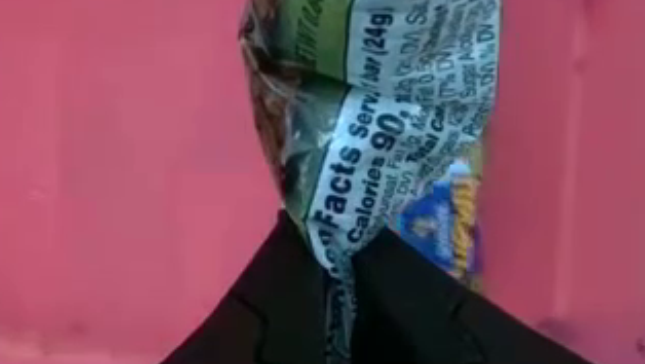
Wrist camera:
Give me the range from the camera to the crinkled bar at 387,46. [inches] about 3.3 inches
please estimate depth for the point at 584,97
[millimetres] about 218 millimetres
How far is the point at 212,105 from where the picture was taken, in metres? about 0.232 metres
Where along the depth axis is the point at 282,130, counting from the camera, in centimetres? about 8.8 centimetres
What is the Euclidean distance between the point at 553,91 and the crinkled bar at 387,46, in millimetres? about 151 millimetres
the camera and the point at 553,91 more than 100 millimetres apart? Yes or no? yes
